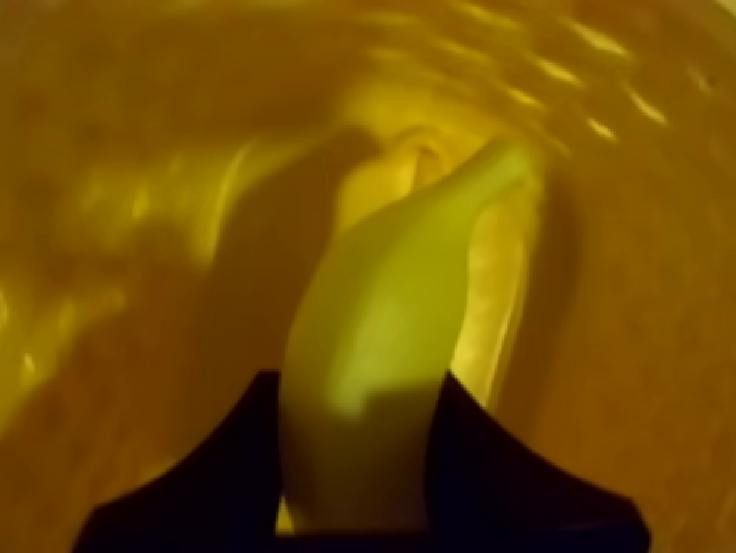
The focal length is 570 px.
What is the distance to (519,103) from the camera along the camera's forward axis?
172 millimetres

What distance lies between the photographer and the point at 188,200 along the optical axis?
0.17 m

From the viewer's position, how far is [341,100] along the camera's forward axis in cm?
17.4

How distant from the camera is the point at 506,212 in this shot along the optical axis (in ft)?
0.64

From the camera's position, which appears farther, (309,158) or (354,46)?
(309,158)

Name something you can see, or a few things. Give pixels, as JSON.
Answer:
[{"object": "basket", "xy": [71, 265]}, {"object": "banana", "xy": [387, 353]}]

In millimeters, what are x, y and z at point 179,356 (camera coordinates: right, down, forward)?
(-62, 27, 181)

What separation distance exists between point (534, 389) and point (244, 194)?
4.80 inches

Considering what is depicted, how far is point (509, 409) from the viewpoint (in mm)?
202

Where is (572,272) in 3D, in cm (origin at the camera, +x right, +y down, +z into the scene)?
(7.1, -0.1, 18.9)

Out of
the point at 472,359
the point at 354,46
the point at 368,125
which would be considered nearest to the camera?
the point at 354,46

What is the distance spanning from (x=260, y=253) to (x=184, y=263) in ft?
0.08

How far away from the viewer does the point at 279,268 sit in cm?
18.7

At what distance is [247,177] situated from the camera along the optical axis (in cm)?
17.8

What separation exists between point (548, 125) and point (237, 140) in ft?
0.33

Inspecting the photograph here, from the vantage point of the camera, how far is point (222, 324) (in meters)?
0.19

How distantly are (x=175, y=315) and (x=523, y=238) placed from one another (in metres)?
0.12

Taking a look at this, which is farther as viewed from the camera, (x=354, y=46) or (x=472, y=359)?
(x=472, y=359)
